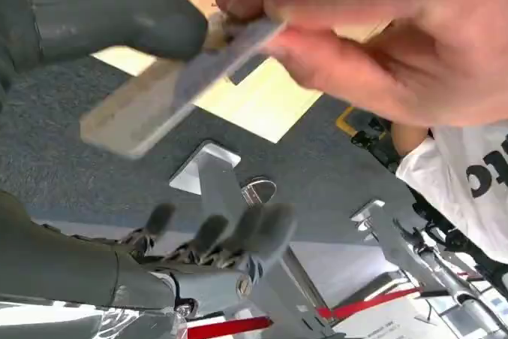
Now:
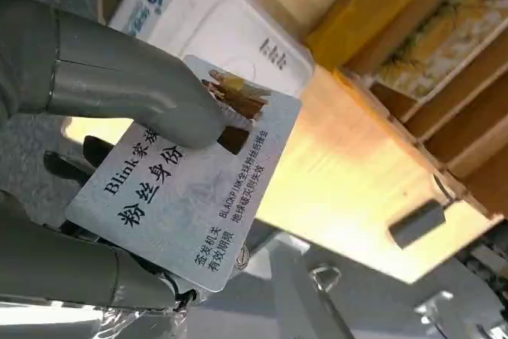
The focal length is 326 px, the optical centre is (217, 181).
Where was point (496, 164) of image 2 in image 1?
out of view
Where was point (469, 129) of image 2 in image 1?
out of view
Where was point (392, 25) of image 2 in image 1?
out of view
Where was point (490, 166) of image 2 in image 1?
out of view
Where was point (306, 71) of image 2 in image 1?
out of view
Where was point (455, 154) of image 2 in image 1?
out of view
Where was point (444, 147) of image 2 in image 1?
out of view
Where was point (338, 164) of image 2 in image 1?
out of view
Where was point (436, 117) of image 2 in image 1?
out of view
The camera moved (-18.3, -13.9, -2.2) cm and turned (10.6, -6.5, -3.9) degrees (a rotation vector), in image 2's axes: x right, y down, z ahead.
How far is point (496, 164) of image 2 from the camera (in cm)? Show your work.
Same point in image 1: out of view, so can't triangulate
Estimated depth ≈ 24.7 cm
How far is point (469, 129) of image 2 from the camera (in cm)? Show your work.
Same point in image 1: out of view, so can't triangulate
Estimated depth ≈ 20.1 cm
